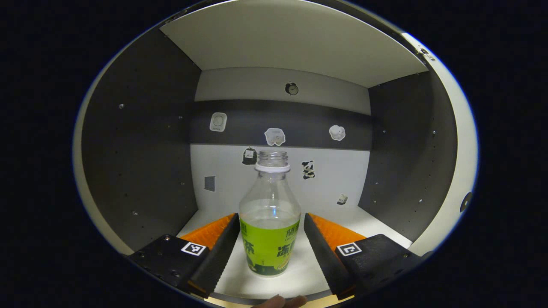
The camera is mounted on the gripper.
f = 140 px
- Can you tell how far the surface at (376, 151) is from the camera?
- 31.2 centimetres.
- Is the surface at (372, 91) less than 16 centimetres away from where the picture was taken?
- No.
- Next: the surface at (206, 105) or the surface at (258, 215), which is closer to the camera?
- The surface at (258, 215).
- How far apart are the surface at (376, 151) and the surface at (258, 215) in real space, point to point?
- 38.0 centimetres.
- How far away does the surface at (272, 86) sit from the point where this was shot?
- 28.7 centimetres.
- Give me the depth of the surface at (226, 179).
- 30.4 centimetres.
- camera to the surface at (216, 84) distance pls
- 27.0 centimetres.
